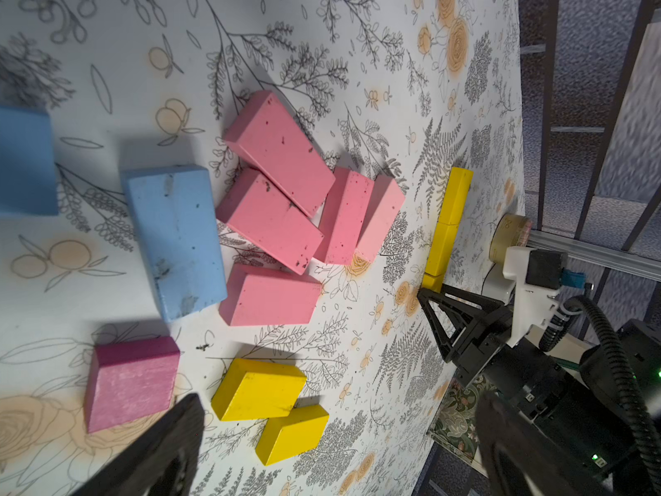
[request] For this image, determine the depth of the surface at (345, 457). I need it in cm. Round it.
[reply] Roughly 34 cm.
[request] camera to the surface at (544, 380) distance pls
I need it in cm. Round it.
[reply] Estimated at 25 cm.
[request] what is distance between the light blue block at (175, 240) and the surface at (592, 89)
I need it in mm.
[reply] Around 552 mm.
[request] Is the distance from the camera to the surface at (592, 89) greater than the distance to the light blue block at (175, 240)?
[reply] Yes
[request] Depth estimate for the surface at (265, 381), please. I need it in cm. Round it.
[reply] 18 cm from the camera.
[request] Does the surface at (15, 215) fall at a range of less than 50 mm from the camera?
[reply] No
